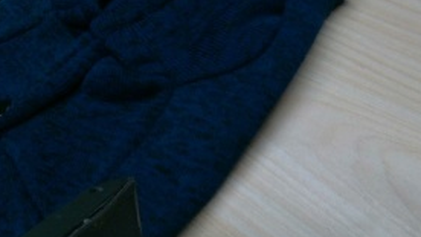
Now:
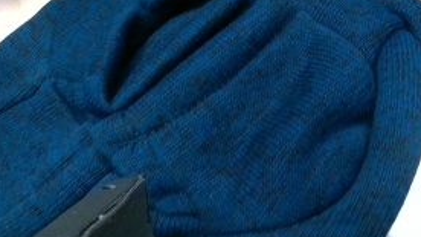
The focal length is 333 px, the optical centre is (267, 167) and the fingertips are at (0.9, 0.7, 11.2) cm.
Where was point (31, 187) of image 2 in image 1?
[44, 75]
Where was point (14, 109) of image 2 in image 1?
[24, 34]
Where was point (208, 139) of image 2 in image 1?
[173, 28]
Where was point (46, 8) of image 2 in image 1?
out of view
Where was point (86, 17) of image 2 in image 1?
out of view
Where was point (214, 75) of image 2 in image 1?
out of view
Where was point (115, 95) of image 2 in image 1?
[106, 4]
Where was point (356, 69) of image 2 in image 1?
out of view
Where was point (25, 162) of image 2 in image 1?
[36, 66]
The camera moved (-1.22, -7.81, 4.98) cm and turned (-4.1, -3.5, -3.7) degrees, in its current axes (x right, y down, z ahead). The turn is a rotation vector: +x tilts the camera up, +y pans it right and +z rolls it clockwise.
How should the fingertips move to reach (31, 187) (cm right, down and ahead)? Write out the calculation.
Same point in image 1: (44, 75)
Lens distortion: small
Without the rotation = (44, 75) rotated by (4.1, 3.5, 3.7) degrees = (74, 39)
Shift in y = 39 - 187 = -148 px
Pixels from centre = 39 - 167 = -128 px
Depth = (focal length · move down - pixels from centre · move ahead) / shift = (333 · (-7.81) - (-128) · 4.98) / (-148) = (-2600.73 - (-637.44)) / (-148) = -1963.29 / (-148) = 13.3 cm
Right of the camera = (x - centre x) · depth / focal length = (31 - 267) · 13.3 / 333 = -9.4 cm
Down from the camera = (y - centre y) · depth / focal length = (187 - 167) · 13.3 / 333 = 0.8 cm
Offset = (right, down, depth) - fingertips = (-9.4, 0.8, 13.3) - (0.9, 0.7, 11.2) = (-10.3, 0.1, 2.1) cm
Between the fingers? no
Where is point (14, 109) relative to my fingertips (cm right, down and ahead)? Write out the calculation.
Same point in image 1: (24, 34)
Lens distortion: small
Without the rotation = (24, 34) rotated by (4.1, 3.5, 3.7) degrees = (56, -3)
Shift in y = -3 - 109 = -112 px
Pixels from centre = -3 - 167 = -170 px
Depth = (focal length · move down - pixels from centre · move ahead) / shift = (333 · (-7.81) - (-170) · 4.98) / (-112) = (-2600.73 - (-846.6)) / (-112) = -1754.13 / (-112) = 15.7 cm
Right of the camera ≈ -12.1 cm
Down from the camera ≈ -2.8 cm
Offset = (right, down, depth) - fingertips = (-12.1, -2.8, 15.7) - (0.9, 0.7, 11.2) = (-13.0, -3.5, 4.5) cm
Between the fingers? no
